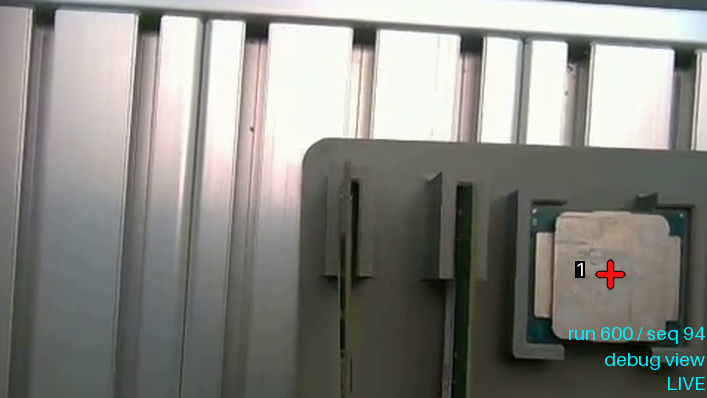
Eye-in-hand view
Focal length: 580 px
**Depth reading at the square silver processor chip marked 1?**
7.6 inches

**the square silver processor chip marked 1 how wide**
1.6 inches

